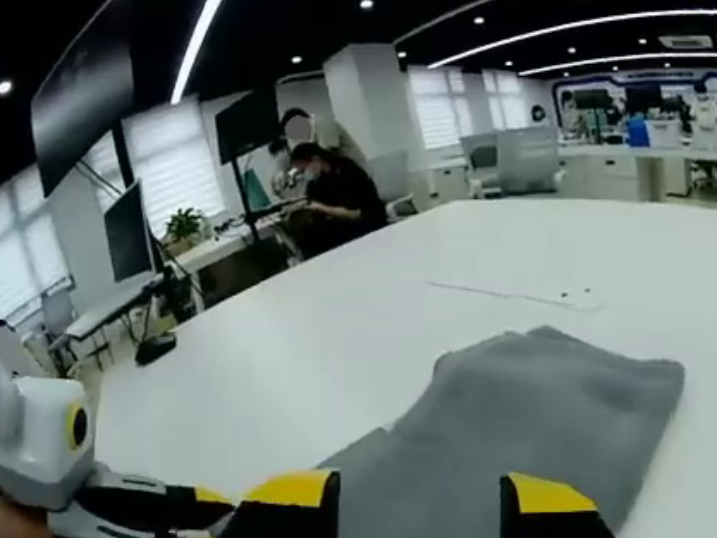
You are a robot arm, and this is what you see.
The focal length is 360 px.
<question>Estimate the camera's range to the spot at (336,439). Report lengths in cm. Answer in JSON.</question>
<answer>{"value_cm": 28.4}</answer>
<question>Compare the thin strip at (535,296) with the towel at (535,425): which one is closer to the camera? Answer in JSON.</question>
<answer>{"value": "towel"}</answer>
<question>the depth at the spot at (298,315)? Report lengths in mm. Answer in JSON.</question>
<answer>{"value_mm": 599}</answer>
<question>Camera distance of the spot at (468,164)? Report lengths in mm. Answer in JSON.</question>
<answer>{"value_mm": 2696}</answer>
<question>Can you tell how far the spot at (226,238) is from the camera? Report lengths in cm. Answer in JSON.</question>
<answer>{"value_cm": 250.0}</answer>
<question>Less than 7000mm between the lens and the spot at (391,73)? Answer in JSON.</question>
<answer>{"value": true}</answer>
